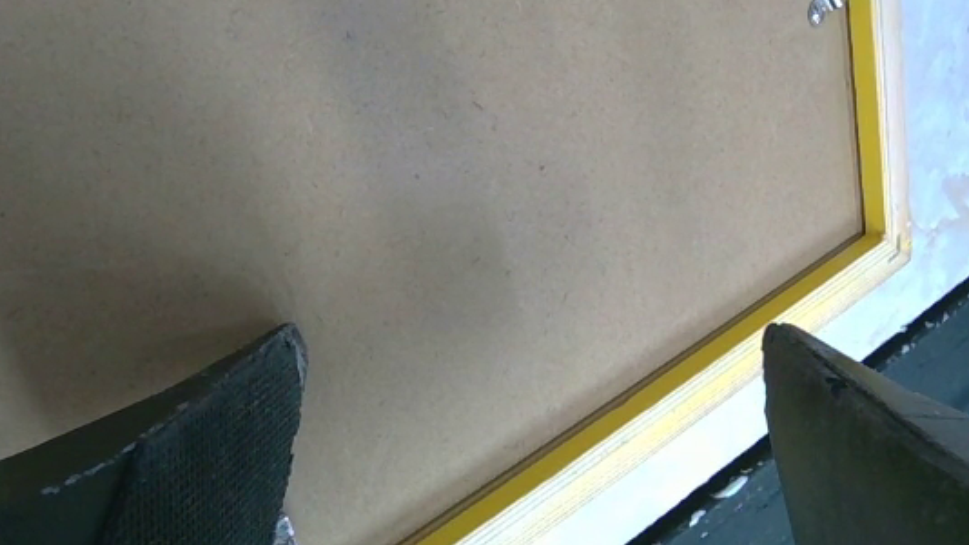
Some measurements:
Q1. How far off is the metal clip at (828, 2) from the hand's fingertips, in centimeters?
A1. 15.3

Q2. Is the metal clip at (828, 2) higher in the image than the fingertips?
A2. yes

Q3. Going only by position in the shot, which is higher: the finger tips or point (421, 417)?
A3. the finger tips

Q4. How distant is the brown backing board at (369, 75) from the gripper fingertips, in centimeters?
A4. 6.1

